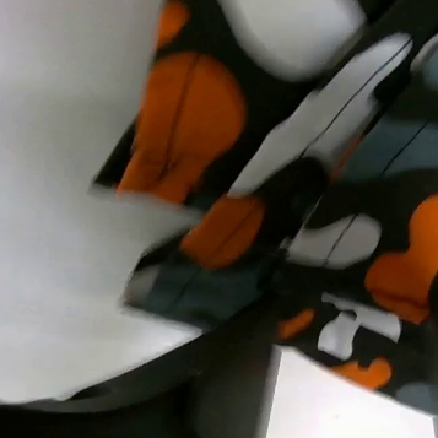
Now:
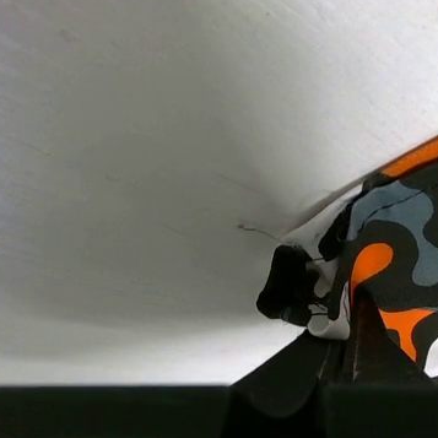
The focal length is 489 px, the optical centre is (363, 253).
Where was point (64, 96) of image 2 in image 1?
out of view
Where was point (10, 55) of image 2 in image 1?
out of view
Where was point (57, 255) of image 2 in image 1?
out of view
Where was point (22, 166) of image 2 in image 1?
out of view
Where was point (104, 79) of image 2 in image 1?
out of view
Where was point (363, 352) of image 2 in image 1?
on the gripper
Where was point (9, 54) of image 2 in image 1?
out of view
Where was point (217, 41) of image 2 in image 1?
out of view
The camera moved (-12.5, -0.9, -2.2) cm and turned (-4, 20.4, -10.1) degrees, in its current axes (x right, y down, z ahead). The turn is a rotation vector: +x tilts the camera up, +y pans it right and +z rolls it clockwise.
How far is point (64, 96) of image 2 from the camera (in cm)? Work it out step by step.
Same point in image 1: out of view, so can't triangulate
Depth by eye ~ 7.8 cm
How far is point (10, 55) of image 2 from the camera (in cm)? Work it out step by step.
Same point in image 1: out of view, so can't triangulate
Depth by eye ~ 7.1 cm
